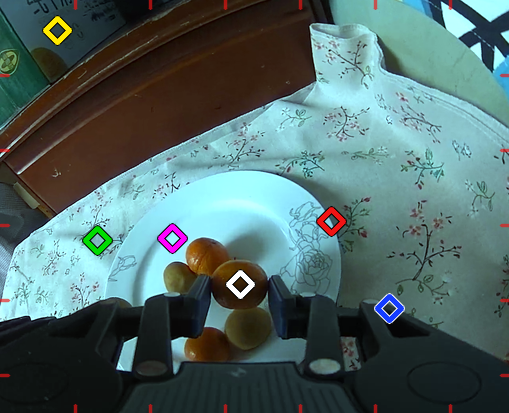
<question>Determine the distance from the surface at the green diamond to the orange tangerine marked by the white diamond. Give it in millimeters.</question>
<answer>My estimate is 251 millimetres.</answer>
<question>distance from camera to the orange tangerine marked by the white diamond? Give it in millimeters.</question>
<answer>Roughly 132 millimetres.</answer>
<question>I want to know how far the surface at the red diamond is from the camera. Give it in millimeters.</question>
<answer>224 millimetres from the camera.</answer>
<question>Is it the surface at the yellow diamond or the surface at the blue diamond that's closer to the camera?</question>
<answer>The surface at the blue diamond.</answer>
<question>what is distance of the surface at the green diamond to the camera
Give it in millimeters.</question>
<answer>About 309 millimetres.</answer>
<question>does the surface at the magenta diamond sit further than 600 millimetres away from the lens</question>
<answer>No</answer>
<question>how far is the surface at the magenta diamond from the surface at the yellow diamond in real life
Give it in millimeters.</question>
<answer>I get 293 millimetres.</answer>
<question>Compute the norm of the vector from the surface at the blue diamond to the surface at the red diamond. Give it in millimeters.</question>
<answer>The distance is about 146 millimetres.</answer>
